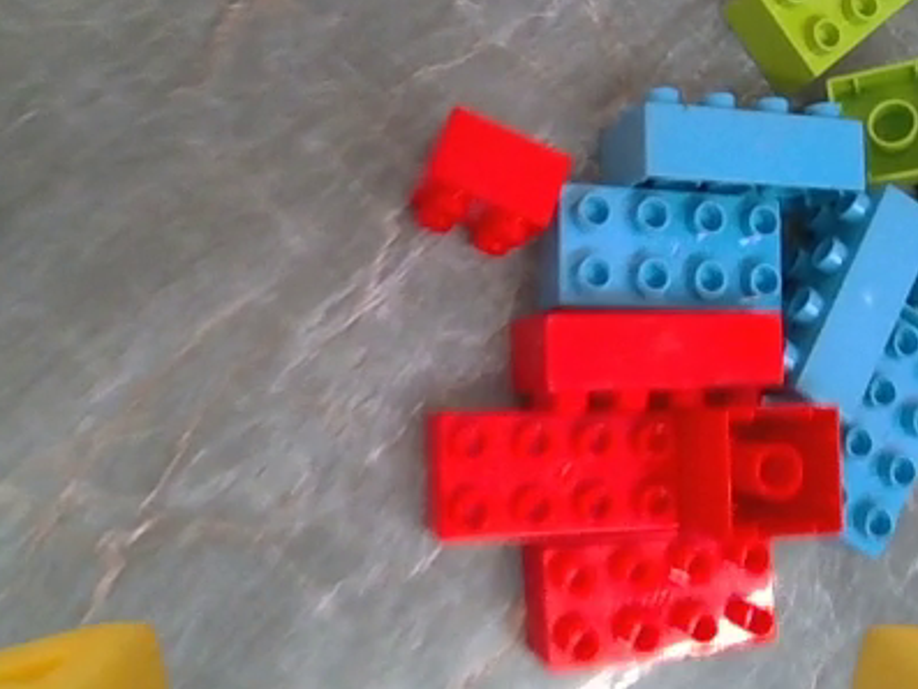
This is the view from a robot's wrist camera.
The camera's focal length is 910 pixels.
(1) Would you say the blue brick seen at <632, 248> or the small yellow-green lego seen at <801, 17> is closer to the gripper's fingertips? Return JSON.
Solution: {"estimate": "blue brick"}
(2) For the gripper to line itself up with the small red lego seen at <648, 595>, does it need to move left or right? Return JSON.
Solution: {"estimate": "right"}
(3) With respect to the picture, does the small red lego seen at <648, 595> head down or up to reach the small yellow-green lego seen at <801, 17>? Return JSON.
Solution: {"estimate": "up"}
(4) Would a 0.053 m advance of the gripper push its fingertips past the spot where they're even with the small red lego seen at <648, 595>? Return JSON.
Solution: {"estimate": false}
